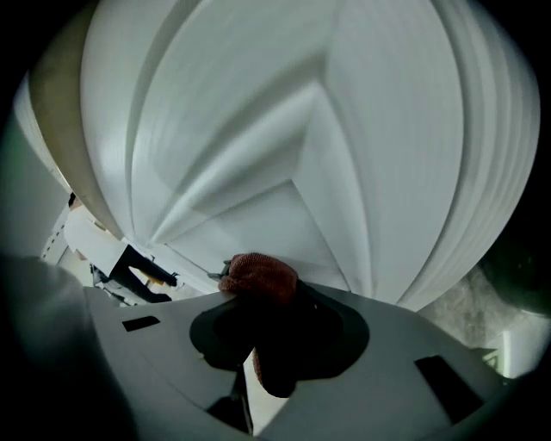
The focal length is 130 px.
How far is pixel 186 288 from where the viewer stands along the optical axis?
121.1cm

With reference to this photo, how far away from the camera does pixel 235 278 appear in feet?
0.30

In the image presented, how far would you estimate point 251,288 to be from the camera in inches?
3.54

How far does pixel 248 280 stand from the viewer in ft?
0.30

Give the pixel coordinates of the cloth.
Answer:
(258,276)

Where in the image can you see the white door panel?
[293, 145]
